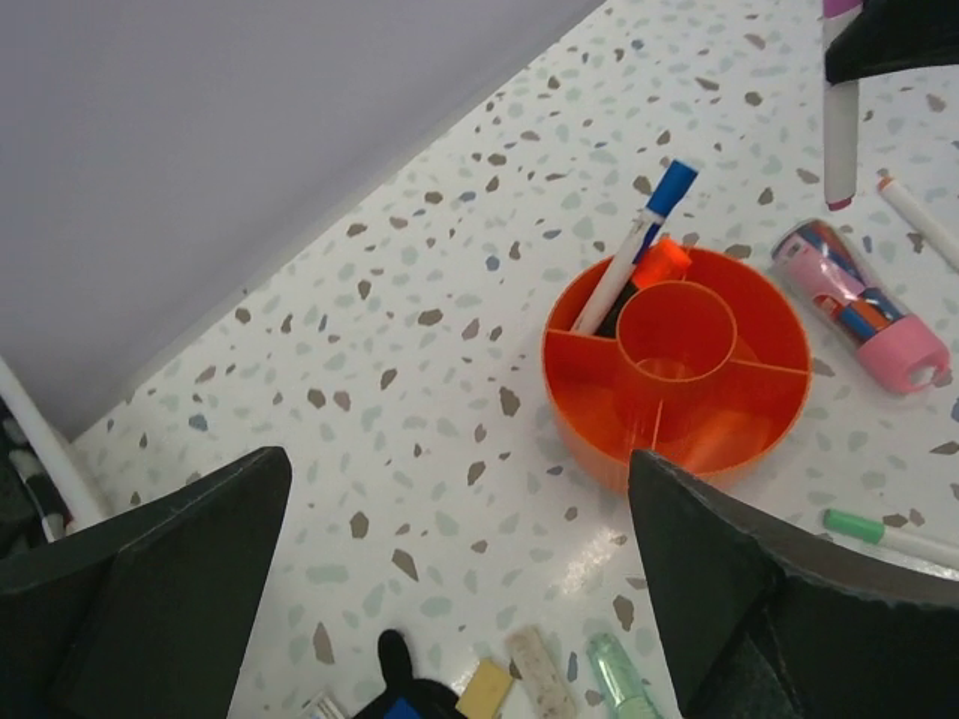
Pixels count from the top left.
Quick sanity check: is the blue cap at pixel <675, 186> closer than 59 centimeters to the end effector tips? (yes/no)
Yes.
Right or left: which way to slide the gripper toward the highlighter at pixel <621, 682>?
Right.
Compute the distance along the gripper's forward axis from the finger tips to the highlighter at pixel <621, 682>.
0.6 centimeters.
